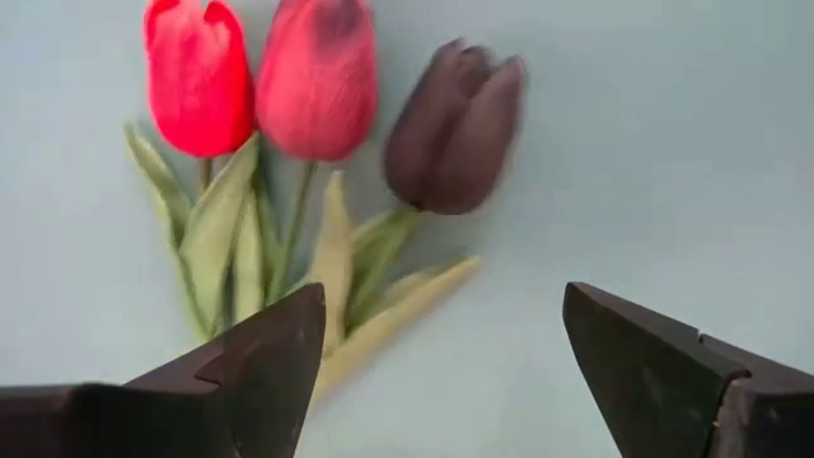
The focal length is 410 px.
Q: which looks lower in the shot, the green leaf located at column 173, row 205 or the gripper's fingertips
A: The gripper's fingertips.
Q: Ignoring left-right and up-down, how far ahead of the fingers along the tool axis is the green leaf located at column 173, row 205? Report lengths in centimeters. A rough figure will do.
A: Approximately 4 centimeters.
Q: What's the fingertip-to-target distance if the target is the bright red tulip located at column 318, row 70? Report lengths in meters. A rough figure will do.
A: Approximately 0.07 meters.
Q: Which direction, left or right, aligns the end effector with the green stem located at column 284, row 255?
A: Left.
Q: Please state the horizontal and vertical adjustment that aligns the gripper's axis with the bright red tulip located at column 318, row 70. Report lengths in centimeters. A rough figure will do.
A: Left by 3 centimeters and up by 6 centimeters.
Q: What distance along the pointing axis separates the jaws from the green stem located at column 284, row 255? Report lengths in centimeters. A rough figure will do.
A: Approximately 4 centimeters.
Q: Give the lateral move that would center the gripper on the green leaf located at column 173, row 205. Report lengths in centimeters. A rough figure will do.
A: Left by 10 centimeters.
